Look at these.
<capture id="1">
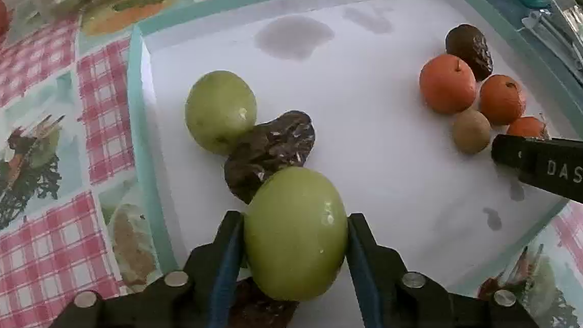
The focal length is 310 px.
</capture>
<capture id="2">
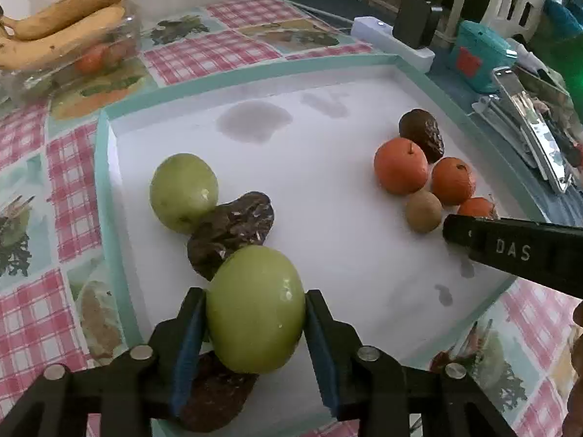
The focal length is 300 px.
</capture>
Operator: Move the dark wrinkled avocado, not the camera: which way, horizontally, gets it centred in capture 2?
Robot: left
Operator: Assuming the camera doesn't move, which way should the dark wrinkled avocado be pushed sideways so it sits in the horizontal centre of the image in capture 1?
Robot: left
